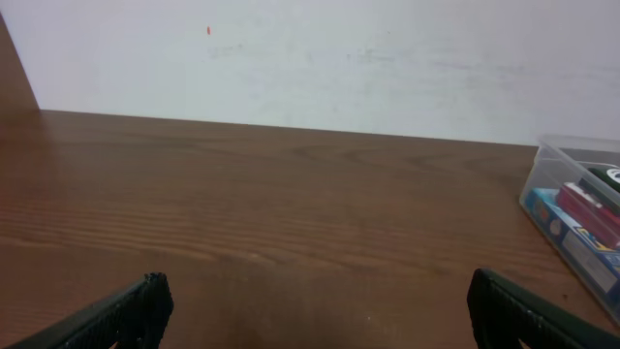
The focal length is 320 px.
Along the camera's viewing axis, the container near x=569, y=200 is 14.1 inches out.
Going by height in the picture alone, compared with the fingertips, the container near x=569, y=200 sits higher.
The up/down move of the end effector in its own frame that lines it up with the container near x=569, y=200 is 4.4 inches down.
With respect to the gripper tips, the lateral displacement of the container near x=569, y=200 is 11.6 inches to the right.
